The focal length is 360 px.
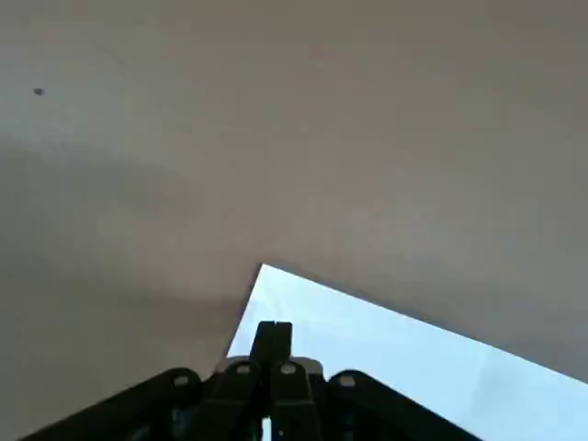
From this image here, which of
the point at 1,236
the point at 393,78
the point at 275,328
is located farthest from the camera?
the point at 393,78

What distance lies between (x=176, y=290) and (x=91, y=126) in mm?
91

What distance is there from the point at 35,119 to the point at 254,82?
106mm

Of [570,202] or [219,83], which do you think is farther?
[570,202]

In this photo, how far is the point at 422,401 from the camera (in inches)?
7.81

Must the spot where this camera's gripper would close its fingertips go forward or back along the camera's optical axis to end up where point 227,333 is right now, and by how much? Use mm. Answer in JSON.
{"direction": "forward", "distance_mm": 27}

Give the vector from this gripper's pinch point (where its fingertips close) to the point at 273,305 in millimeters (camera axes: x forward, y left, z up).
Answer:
(29, 3, 9)

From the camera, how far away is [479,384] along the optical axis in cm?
20.4

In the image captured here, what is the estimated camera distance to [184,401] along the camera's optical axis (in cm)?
9.7

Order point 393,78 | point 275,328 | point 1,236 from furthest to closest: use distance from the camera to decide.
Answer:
point 393,78 → point 1,236 → point 275,328

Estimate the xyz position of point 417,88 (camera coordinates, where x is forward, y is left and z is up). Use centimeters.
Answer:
(19.7, -6.8, 7.6)

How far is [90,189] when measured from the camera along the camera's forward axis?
172 mm

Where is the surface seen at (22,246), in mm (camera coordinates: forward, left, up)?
(168, 130, -10)

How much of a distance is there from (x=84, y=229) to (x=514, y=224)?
0.233 m

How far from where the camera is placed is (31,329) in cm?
16.9

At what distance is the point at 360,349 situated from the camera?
193 mm

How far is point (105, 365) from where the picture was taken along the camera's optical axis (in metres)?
0.175

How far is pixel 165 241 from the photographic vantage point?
17.8cm

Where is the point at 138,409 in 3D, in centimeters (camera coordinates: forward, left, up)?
(9.0, 4.0, -4.7)

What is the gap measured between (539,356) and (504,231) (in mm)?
79

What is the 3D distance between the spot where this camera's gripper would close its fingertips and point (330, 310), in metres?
0.043

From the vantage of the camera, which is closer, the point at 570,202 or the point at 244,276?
the point at 244,276

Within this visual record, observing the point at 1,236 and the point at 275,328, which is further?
the point at 1,236

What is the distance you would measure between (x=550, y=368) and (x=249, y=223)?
0.651 feet

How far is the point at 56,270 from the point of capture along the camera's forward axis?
0.560 ft

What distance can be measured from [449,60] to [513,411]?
0.677 ft

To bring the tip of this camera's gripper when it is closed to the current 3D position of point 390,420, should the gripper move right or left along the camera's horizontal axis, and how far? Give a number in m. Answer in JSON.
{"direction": "right", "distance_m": 0.031}
